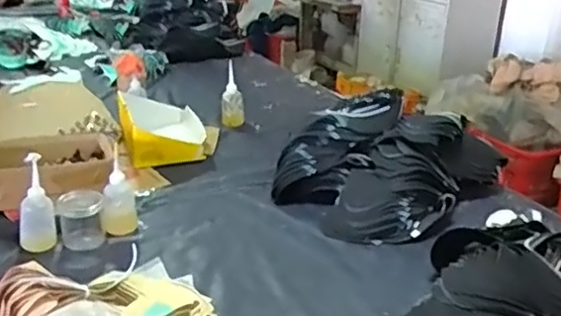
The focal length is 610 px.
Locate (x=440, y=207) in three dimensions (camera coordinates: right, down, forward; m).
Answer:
(0.328, 0.101, 1.245)

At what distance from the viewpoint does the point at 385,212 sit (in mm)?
1201

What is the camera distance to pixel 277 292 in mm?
1038

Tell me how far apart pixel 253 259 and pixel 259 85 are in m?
1.065

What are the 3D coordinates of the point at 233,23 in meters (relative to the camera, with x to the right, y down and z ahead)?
(-0.200, -0.565, 2.546)

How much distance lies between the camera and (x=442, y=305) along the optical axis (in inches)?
34.49

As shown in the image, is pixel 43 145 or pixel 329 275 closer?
pixel 329 275

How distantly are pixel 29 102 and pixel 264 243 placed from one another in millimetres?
983

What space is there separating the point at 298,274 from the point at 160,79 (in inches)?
48.29

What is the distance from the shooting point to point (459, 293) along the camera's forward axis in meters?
0.891

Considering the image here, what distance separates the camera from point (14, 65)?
2.270 meters

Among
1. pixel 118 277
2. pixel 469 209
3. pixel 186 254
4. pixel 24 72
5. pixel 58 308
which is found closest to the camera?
pixel 58 308

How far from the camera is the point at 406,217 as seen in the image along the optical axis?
1193 mm

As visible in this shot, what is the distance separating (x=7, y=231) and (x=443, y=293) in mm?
792

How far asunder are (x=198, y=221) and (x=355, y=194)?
13.17 inches

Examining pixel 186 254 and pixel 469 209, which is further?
pixel 469 209

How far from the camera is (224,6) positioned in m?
2.506

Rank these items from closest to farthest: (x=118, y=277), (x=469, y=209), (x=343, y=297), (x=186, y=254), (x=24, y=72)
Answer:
1. (x=118, y=277)
2. (x=343, y=297)
3. (x=186, y=254)
4. (x=469, y=209)
5. (x=24, y=72)

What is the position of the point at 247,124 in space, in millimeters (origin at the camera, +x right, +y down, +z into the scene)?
(-97, -100, 1799)

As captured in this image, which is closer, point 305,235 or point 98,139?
point 305,235

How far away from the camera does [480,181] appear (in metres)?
1.380

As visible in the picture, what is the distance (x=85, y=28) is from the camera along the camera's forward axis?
277.4 cm

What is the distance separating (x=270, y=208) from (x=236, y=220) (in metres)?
0.084
